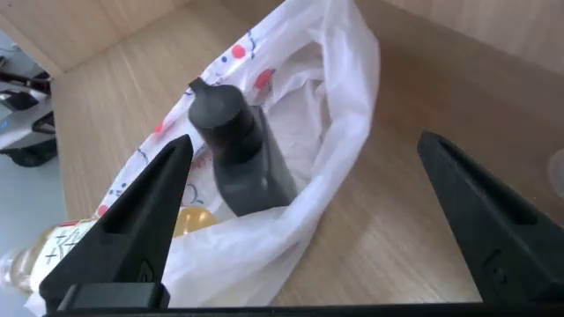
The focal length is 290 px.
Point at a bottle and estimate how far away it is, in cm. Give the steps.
Pixel: (256, 184)
Opposite edges: (211, 86), (266, 208)
Span in pixels = √((266 - 211)² + (208 - 86)²) = 134 px
Physical span ≈ 8.4 cm
Depth = focal length · physical span / span in pixels = 290 · 8.4 / 134 = 18.2 cm
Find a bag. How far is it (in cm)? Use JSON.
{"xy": [300, 65], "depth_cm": 30.8}
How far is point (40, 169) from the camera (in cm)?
140.8
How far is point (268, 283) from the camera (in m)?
0.21
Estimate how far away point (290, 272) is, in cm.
22.2
